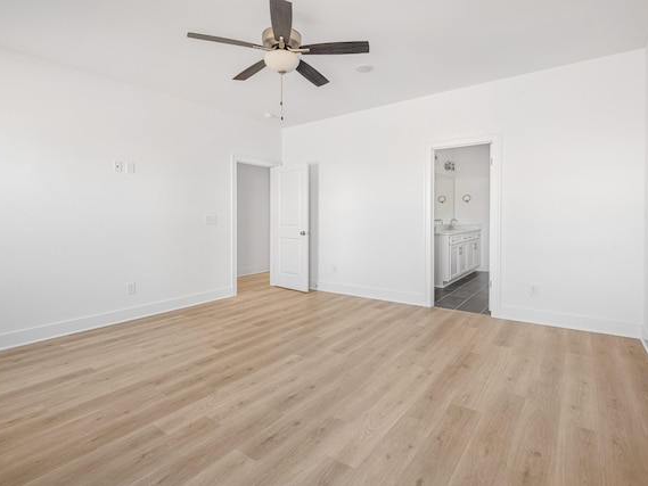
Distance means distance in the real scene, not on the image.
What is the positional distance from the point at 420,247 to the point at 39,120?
4.45 m

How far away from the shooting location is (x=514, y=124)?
12.2 ft

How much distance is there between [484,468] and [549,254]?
280 centimetres

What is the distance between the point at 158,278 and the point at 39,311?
1192 millimetres

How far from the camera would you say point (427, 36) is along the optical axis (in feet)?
9.34

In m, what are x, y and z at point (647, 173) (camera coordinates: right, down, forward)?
(3.01, -0.65, 2.98)

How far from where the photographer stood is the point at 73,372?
269 centimetres

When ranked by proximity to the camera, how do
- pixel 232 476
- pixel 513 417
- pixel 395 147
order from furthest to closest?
1. pixel 395 147
2. pixel 513 417
3. pixel 232 476

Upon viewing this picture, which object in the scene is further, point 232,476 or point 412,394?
point 412,394

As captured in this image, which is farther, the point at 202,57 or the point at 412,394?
the point at 202,57

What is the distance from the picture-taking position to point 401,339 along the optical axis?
10.7ft

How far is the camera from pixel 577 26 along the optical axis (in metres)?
2.69

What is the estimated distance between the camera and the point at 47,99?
3.38 m

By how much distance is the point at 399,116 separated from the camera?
15.1 ft

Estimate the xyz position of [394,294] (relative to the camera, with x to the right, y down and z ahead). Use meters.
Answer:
(1.02, 0.74, 4.73)

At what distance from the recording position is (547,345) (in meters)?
3.02

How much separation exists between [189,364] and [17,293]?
6.39 feet

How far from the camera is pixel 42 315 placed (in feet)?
11.2

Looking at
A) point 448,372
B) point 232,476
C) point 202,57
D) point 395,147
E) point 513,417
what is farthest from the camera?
point 395,147

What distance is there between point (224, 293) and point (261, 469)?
3.70 m

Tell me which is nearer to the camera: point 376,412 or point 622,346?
point 376,412

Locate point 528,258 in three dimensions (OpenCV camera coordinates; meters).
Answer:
(2.33, 0.18, 3.68)

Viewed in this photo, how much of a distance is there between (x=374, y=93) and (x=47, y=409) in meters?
4.35
